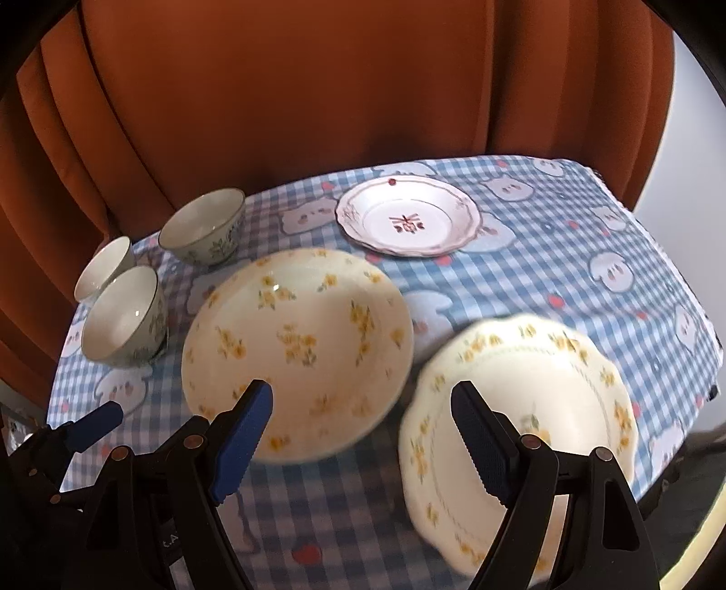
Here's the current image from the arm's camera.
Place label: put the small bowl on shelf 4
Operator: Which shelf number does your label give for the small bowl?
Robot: Shelf 4
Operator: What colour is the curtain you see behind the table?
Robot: Orange-brown
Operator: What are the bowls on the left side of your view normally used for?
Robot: They are normally used for holding and serving food.
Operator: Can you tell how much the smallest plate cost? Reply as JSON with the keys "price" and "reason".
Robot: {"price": null, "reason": "I can't tell the price from a photo"}
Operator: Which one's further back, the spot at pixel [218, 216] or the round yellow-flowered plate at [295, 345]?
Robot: That's the spot at pixel [218, 216].
